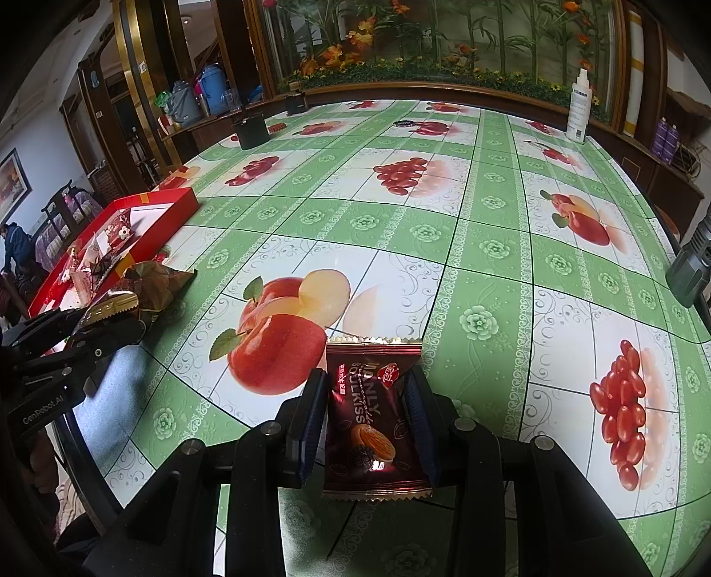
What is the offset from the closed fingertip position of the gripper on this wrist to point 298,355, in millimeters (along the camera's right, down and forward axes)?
(-36, -10, 14)

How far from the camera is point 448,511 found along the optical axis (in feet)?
0.286

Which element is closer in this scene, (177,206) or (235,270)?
(235,270)

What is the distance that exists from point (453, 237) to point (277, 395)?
0.514 feet

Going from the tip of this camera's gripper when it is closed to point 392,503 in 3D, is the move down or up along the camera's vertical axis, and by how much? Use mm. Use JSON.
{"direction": "down", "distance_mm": 47}

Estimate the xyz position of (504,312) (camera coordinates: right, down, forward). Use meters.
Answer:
(0.082, 0.004, 0.144)

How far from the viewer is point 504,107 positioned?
0.833 metres

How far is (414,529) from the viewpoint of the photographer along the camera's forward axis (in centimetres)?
8.4

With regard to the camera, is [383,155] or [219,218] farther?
[383,155]

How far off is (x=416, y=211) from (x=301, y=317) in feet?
0.419

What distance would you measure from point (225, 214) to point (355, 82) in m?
1.253

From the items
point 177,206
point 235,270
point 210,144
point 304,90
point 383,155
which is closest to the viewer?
point 235,270

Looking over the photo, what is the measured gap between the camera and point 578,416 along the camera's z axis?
0.099 metres

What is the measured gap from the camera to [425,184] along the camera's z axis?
0.240 metres

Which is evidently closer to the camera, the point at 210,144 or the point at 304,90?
the point at 304,90

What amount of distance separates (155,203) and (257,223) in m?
0.231

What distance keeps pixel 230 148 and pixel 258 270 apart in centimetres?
44.1

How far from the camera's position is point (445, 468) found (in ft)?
0.212

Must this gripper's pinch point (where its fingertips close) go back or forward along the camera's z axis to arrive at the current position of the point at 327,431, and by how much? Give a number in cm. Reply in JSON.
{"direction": "back", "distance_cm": 2.5}

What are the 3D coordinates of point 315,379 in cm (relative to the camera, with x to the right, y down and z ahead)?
(-1.9, 3.0, 10.7)

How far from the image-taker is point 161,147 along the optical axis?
149.8 centimetres

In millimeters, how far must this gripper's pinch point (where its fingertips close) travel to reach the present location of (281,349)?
51

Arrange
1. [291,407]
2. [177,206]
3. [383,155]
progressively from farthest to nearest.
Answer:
[383,155] → [177,206] → [291,407]

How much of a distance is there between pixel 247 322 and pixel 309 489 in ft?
0.346

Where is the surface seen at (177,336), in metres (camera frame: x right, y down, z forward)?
(-0.130, 0.022, 0.160)

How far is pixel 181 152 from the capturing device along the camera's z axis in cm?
154.4

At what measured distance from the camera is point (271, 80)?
1.061 metres
